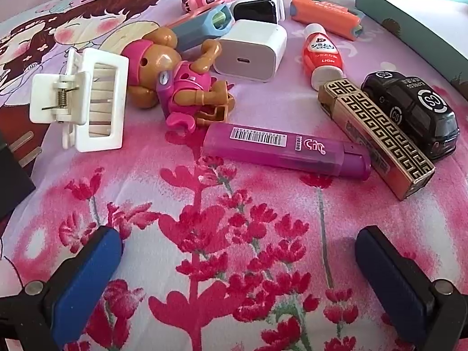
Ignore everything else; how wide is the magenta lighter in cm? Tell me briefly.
Something like 1.7 centimeters.

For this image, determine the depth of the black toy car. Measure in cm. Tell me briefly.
Looks like 12.6 centimeters.

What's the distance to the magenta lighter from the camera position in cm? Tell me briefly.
Roughly 12.8 centimeters.

